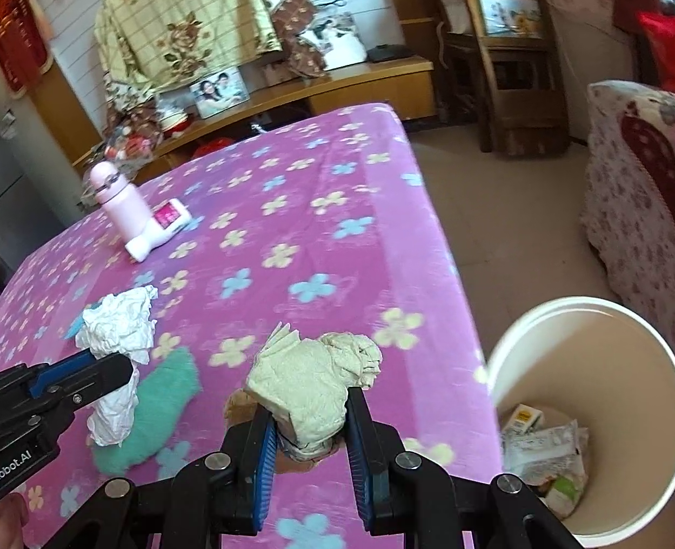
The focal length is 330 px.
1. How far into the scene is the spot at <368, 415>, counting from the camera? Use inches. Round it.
I'd say 4 inches.
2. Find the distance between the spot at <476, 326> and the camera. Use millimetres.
It's roughly 748 millimetres from the lens.
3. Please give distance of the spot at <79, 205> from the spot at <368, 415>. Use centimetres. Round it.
Looks like 261 centimetres.
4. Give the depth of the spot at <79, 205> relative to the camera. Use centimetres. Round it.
Roughly 185 centimetres from the viewpoint.
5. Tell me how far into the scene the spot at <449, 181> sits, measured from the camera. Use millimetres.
Around 1202 millimetres.
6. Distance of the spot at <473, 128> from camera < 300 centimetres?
Yes.
